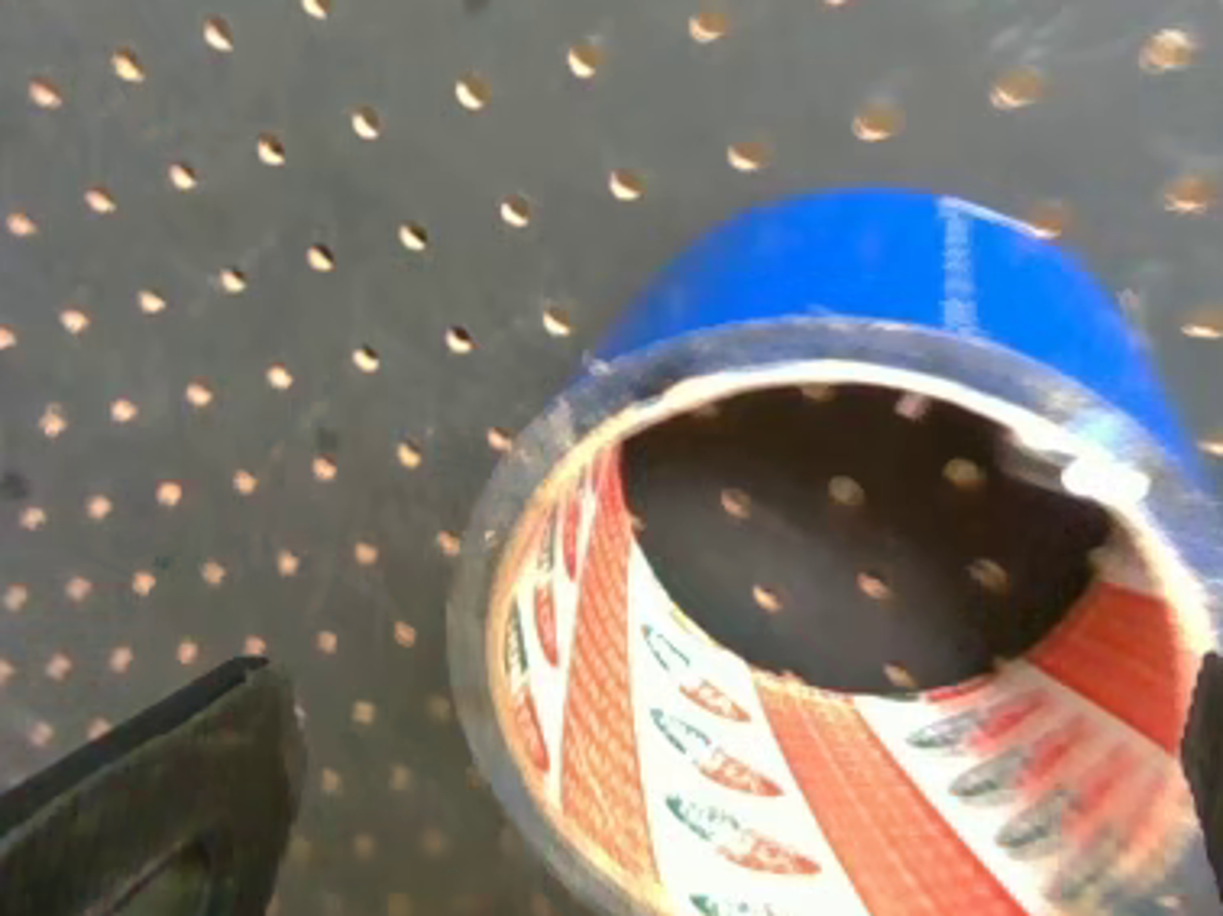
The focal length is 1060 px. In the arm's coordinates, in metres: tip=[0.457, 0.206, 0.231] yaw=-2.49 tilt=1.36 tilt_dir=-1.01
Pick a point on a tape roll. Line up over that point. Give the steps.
Tape roll: pixel (884, 309)
Going straight down, the gripper lands at: (594, 857)
Gap right in the image ≈ 0.002 m
Gap up in the image ≈ 0.025 m
Image right, in the arm's axes = (cos(yaw), sin(yaw)) = (cos(-2.49), sin(-2.49)) = (-0.795, -0.606)
Image up, in the arm's axes = (-sin(yaw), cos(yaw)) = (0.606, -0.795)
Move = gap right * image right + gap up * image up = 0.002 * (-0.795, -0.606) + 0.025 * (0.606, -0.795) = (0.014, -0.021) m
Goal = tip + move = (0.457, 0.206) + (0.014, -0.021) = (0.471, 0.185) m
Distance to move = sqrt(0.014^2 + (-0.021)^2) = 0.025 m
Lined up before moving (within 0.02 m)? 0.025 >= 0.02, so no
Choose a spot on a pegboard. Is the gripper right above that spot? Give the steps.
Pegboard: pixel (202, 79)
Going straight down, the gripper lands at: (594, 857)
Gap right in the image ≈ -0.083 m
Gap up in the image ≈ 0.091 m
Image right, in the arm's axes = (cos(yaw), sin(yaw)) = (cos(-2.49), sin(-2.49)) = (-0.795, -0.606)
Image up, in the arm's axes = (-sin(yaw), cos(yaw)) = (0.606, -0.795)
Move = gap right * image right + gap up * image up = -0.083 * (-0.795, -0.606) + 0.091 * (0.606, -0.795) = (0.121, -0.022) m
Goal = tip + move = (0.457, 0.206) + (0.121, -0.022) = (0.578, 0.184) m
Distance to move = sqrt(0.121^2 + (-0.022)^2) = 0.123 m
Lined up (within 0.02 m)? 0.123 >= 0.02, so no
